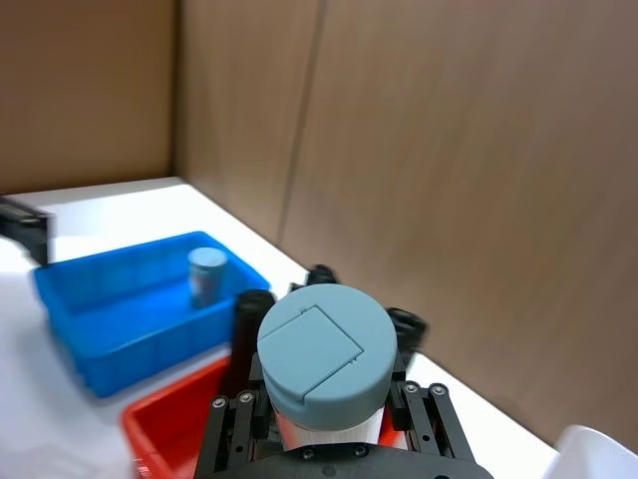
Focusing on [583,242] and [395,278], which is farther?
[395,278]

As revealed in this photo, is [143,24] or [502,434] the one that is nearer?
[502,434]

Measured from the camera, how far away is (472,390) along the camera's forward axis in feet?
1.799

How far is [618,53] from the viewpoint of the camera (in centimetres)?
36.5

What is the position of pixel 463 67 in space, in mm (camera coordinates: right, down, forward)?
(173, -204, 461)

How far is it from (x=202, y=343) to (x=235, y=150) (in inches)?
16.77

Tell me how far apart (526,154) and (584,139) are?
0.056m

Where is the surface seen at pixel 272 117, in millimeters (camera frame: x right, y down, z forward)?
(-79, -217, 693)

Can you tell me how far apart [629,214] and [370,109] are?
1.091 ft

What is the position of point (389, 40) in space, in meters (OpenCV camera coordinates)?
(0.095, -0.264, 0.516)

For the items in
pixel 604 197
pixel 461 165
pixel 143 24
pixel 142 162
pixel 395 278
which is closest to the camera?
pixel 604 197

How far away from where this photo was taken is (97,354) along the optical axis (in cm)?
38.2

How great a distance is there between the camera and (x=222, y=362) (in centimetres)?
40.5

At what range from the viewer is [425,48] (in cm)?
48.6

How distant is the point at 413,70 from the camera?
50.4 centimetres

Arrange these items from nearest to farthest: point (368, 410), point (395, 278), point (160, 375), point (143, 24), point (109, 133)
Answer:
point (368, 410), point (160, 375), point (395, 278), point (143, 24), point (109, 133)

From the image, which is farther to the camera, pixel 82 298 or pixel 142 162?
pixel 142 162

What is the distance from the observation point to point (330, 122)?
613mm

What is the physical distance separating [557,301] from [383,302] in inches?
9.71

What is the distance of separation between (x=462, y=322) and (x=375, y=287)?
0.144m

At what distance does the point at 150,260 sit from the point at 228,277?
4.59 inches

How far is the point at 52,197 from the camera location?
0.755m

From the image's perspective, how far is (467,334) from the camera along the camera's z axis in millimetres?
537
